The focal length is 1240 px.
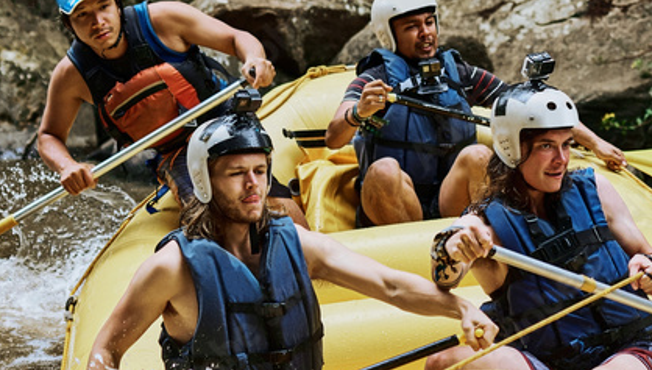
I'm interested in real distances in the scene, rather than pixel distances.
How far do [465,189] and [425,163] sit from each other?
1.16ft

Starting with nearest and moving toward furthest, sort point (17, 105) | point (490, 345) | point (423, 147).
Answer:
1. point (490, 345)
2. point (423, 147)
3. point (17, 105)

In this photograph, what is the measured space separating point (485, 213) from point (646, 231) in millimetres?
1316

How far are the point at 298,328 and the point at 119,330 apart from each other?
47 centimetres

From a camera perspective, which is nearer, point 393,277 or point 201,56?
point 393,277

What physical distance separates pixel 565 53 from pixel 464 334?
5.21m

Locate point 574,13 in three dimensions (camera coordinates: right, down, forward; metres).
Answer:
(1.67, -1.15, 8.33)

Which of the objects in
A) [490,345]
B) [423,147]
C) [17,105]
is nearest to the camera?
[490,345]

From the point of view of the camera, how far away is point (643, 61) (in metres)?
7.88

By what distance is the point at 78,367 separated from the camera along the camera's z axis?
396 centimetres

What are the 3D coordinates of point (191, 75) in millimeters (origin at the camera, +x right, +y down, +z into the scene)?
(-551, -446, 5183)

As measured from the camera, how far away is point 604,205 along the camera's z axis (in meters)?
3.62

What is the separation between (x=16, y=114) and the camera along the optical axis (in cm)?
957

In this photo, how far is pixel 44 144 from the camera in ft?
16.8

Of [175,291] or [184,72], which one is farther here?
[184,72]

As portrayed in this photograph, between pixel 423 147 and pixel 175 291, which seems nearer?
pixel 175 291

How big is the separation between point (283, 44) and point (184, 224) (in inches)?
229

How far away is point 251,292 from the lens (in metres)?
3.26

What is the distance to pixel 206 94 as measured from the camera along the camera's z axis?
5262 millimetres

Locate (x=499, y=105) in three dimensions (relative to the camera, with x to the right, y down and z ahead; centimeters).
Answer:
(49, -22, 348)

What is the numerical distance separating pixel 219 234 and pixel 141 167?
5.50 metres

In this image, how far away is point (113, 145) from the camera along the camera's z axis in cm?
942

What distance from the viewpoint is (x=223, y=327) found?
326 cm
